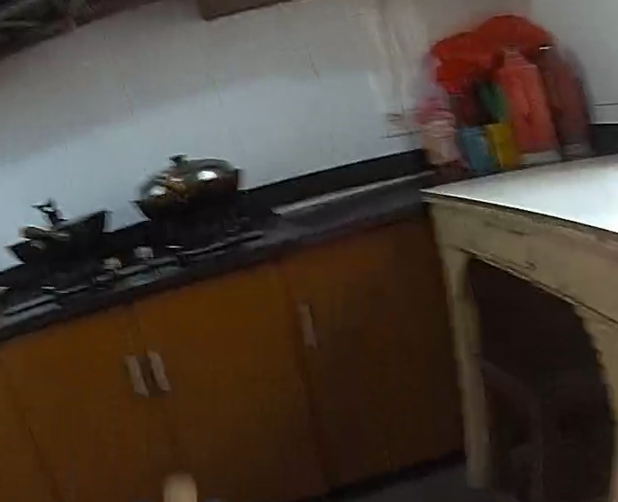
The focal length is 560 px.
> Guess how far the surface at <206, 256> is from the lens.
About 133.1 cm.
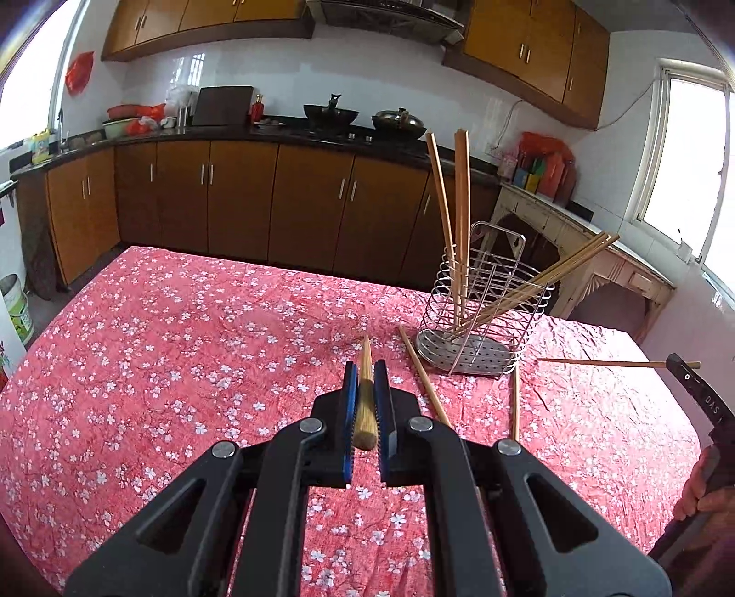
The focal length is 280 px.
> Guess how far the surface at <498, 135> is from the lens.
About 163.2 cm.
